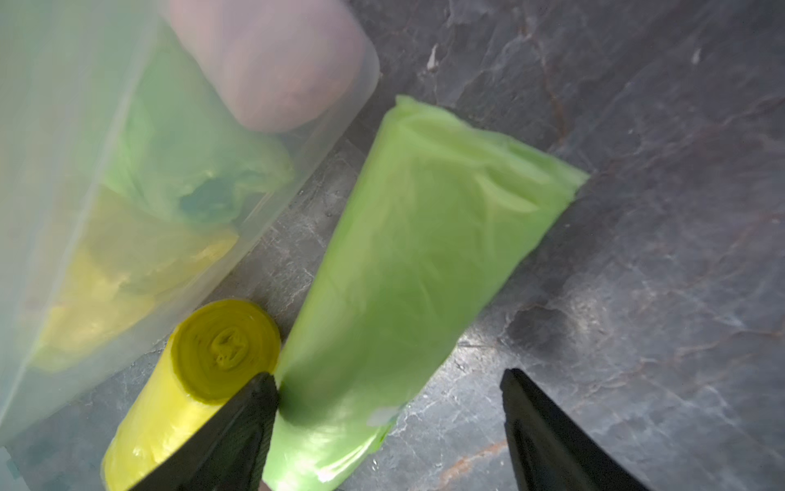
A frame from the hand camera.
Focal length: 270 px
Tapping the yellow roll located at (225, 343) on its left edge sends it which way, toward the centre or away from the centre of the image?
toward the centre
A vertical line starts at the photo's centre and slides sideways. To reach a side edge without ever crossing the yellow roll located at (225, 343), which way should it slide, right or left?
right
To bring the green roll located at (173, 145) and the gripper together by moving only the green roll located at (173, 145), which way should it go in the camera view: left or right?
right
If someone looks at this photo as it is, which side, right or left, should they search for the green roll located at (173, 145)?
left
